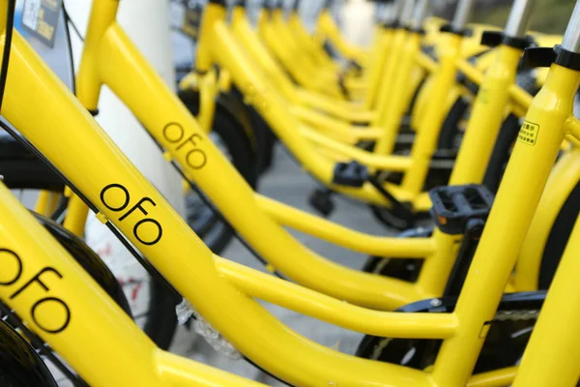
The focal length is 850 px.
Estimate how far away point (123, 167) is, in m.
0.943
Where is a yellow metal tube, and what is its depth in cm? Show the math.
Pixel: (218, 169)
Edge pixels: (102, 50), (387, 309)
Apparent size = sqrt((387 - 102)^2 + (309 - 50)^2) = 385 px
Actual size: about 54.0 cm
Depth = focal length * actual size / apparent size = 850 * 54.0 / 385 = 119.2 cm
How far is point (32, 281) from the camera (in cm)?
84.7
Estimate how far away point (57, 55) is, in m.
1.166
